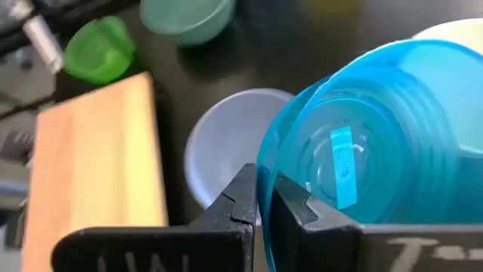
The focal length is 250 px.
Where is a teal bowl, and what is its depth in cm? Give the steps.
Pixel: (185, 18)
Edge pixels: (143, 23), (228, 23)
Size in pixels = 228 − 143 = 85 px
True size ≈ 13.3 cm
Depth = focal length × true size ÷ size in pixels = 250 × 13.3 ÷ 85 = 39.1 cm
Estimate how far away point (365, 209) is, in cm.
14.4
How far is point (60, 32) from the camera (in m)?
0.517
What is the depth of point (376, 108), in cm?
13.6
